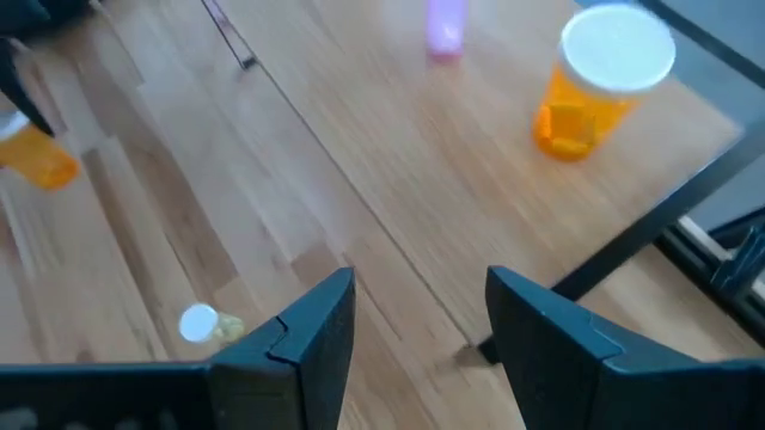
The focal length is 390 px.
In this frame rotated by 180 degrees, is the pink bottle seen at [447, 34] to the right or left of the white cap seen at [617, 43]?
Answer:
right
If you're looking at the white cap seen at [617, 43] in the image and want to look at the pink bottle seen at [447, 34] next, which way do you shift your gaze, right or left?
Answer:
left
